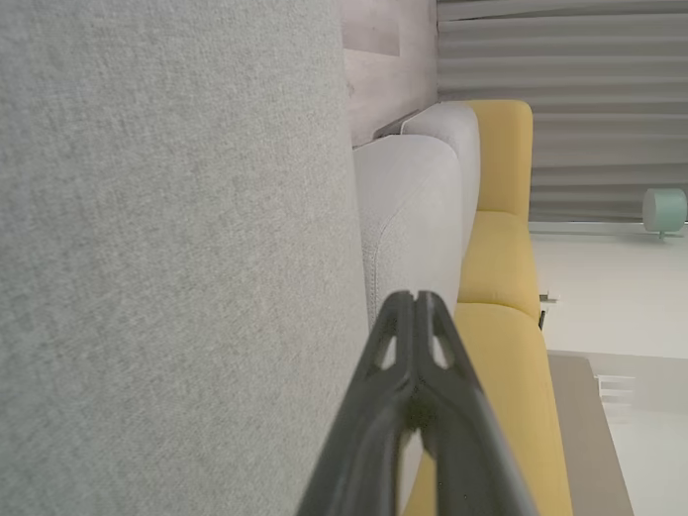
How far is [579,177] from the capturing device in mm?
3445

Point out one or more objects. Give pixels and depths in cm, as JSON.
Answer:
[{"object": "mint-green lamp", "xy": [664, 209], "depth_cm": 283.4}]

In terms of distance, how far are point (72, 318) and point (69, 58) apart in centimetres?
6.7

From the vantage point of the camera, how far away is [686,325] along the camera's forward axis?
2.013 meters

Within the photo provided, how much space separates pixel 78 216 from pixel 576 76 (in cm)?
373.1

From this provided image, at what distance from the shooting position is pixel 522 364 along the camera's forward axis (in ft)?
4.446

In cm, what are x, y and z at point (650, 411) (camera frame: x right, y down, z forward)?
(130.2, 65.7, 188.4)

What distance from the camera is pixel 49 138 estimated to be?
0.128 m

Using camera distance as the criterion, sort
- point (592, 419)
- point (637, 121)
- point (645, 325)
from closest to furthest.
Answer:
1. point (592, 419)
2. point (645, 325)
3. point (637, 121)

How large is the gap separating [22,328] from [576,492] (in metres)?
1.506

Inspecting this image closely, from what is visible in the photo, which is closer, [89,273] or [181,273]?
[89,273]

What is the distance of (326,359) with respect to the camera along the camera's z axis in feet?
0.994

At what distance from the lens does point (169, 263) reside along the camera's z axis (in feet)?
0.552

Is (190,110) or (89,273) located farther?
(190,110)

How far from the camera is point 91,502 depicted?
14.0 cm

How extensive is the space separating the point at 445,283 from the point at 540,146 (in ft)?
9.184

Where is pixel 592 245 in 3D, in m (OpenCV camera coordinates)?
(1.659, -0.089, 3.057)

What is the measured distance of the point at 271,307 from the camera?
235 mm
